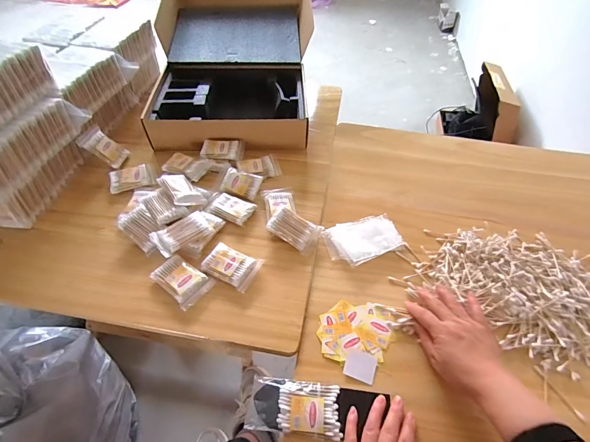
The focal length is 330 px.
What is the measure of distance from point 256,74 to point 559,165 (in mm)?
868

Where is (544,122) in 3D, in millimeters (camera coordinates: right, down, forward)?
(1146, -454, 1494)

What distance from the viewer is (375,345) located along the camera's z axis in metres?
0.48

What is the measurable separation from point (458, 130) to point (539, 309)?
136.4 cm

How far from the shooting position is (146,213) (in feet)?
1.96

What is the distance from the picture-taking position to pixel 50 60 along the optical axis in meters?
0.63

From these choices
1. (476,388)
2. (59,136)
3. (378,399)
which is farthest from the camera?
(59,136)

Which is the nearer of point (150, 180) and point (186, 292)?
point (186, 292)

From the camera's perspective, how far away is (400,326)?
502mm

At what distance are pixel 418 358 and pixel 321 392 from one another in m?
0.15

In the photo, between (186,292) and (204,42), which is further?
(204,42)

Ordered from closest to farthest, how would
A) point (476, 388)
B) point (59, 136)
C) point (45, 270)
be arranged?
point (476, 388) < point (45, 270) < point (59, 136)

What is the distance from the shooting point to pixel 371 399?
1.434ft

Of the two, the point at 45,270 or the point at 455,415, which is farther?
the point at 45,270

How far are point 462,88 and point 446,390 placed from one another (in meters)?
2.23

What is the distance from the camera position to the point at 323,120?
873 millimetres

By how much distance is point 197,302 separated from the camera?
51.3cm

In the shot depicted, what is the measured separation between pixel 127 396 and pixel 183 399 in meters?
0.14

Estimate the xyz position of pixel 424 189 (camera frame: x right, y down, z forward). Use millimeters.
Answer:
(291, -72, 733)

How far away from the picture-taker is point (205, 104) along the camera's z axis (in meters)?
0.77

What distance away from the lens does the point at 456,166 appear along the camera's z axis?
0.76 m

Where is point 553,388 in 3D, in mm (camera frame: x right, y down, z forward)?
(363, 236, 456)

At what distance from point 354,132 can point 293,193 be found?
273 millimetres
